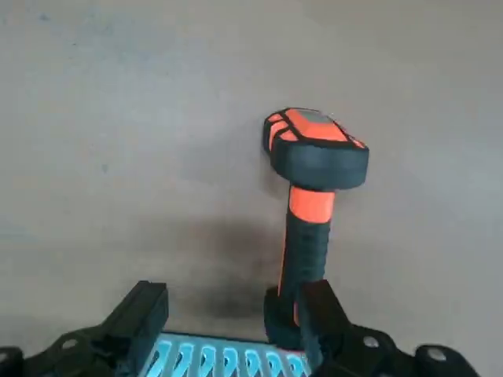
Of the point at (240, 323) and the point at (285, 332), the point at (285, 332) is higher.
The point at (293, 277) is 2.7 in above the tabletop.
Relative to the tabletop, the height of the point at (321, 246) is 2.8 in.
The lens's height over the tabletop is 11.2 in.
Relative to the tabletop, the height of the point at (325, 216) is 3.0 in.
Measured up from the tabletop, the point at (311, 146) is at 3.5 in.
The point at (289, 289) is 2.6 in above the tabletop.
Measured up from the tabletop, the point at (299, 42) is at 0.0 in.
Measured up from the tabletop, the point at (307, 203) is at 2.9 in.
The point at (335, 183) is 3.5 in above the tabletop.
